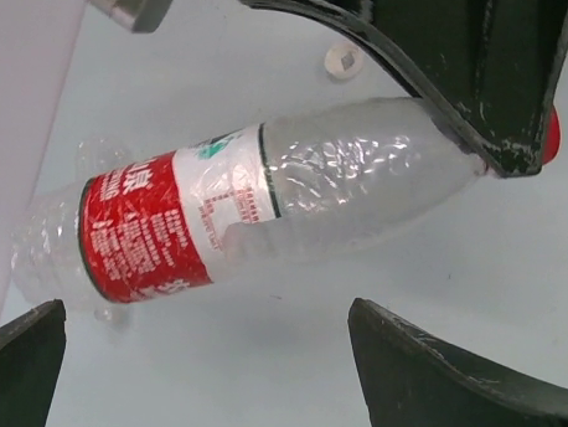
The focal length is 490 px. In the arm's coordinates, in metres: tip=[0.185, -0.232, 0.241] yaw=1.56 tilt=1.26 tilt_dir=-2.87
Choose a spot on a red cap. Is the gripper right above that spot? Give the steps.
Red cap: at (552, 150)
Spot straight below the gripper: (441, 343)
Error right in the image ≈ 0.088 m
Error up in the image ≈ 0.054 m
Image right, in the arm's axes = (cos(yaw), sin(yaw)) = (cos(1.56), sin(1.56)) = (0.011, 1.000)
Image up, in the arm's axes = (-sin(yaw), cos(yaw)) = (-1.000, 0.011)
Move = error right * image right + error up * image up = 0.088 * (0.011, 1.000) + 0.054 * (-1.000, 0.011) = (-0.053, 0.089) m
Target = tip + move = (0.185, -0.232) + (-0.053, 0.089) = (0.132, -0.143) m
Distance to move = sqrt((-0.053)^2 + 0.089^2) = 0.104 m
Lined up (within 0.02 m)? 0.104 >= 0.02, so no
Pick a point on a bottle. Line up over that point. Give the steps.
Bottle: at (318, 185)
Spot straight below the gripper: (441, 343)
Error right in the image ≈ 0.020 m (measured in the arm's xy plane; from this camera angle, the point appears left of the landing spot)
Error up in the image ≈ 0.046 m
Image right, in the arm's axes = (cos(yaw), sin(yaw)) = (cos(1.56), sin(1.56)) = (0.011, 1.000)
Image up, in the arm's axes = (-sin(yaw), cos(yaw)) = (-1.000, 0.011)
Move = error right * image right + error up * image up = 0.020 * (0.011, 1.000) + 0.046 * (-1.000, 0.011) = (-0.046, 0.021) m
Target = tip + move = (0.185, -0.232) + (-0.046, 0.021) = (0.139, -0.211) m
Distance to move = sqrt((-0.046)^2 + 0.021^2) = 0.051 m
Lined up already (within 0.02 m)? 0.051 >= 0.02, so no
